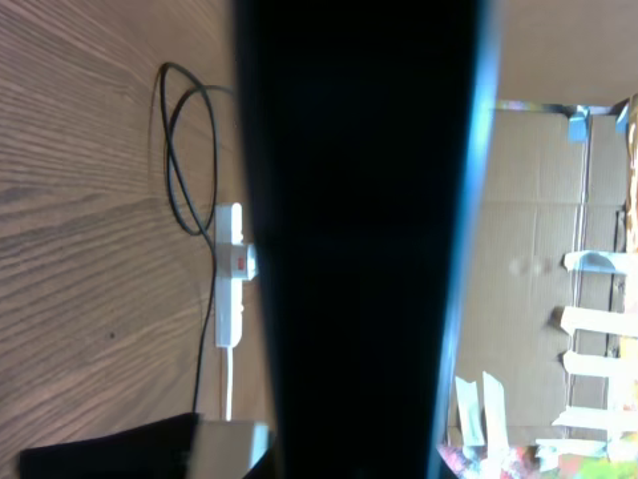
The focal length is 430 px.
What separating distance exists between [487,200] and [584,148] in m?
0.26

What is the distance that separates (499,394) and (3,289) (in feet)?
3.54

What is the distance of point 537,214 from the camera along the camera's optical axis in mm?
995

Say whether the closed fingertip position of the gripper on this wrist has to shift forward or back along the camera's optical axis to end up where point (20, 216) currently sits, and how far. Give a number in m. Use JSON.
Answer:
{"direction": "forward", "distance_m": 0.163}

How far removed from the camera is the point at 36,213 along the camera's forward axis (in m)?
0.27

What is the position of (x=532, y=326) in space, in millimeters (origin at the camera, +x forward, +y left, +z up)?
(1023, -530, -217)

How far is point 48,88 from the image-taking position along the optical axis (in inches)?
10.91

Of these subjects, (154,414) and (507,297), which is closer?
(154,414)

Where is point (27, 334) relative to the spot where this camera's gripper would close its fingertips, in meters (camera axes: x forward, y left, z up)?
(0.170, 0.176, -0.021)

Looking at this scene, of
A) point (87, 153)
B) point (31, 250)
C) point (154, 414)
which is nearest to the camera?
point (31, 250)

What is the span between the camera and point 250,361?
2.816ft

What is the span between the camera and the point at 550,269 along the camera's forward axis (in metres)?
1.00

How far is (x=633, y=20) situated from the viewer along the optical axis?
0.54 metres

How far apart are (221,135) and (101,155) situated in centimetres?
29.9

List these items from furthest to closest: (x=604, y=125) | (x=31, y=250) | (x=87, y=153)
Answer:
(x=604, y=125) → (x=87, y=153) → (x=31, y=250)

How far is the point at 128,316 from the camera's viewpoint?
0.38 metres

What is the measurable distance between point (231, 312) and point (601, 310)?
0.91 meters

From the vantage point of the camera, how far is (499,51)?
676 mm

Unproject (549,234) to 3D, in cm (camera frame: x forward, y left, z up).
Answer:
(99.6, -55.9, 1.1)

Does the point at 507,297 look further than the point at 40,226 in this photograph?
Yes

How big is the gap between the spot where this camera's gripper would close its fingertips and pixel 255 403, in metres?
0.91

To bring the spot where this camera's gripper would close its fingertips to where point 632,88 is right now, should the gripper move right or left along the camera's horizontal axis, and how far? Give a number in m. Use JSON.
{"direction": "right", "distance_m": 0.611}

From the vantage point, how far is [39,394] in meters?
0.28

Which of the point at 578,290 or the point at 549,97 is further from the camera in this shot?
the point at 578,290

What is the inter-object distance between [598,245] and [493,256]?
259 mm

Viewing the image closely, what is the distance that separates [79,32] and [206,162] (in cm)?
26.9

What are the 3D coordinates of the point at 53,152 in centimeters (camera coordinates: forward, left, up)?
(28.4, 16.4, 5.4)
